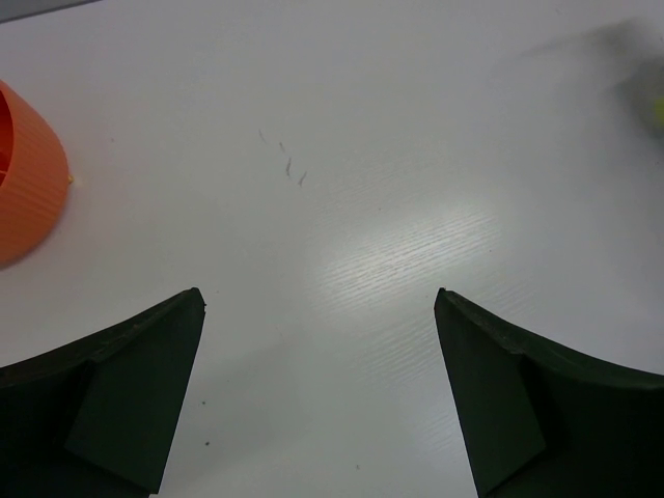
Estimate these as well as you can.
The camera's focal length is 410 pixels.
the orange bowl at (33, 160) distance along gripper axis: 15 centimeters
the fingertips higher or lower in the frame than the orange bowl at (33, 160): Lower
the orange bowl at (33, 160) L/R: Left
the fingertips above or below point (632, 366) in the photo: Above
